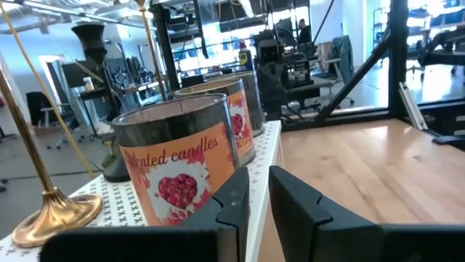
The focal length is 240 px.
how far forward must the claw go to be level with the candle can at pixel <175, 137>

About 0.7 inches

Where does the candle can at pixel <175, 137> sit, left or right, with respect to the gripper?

Left

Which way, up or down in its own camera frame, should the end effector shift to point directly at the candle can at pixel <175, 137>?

Up

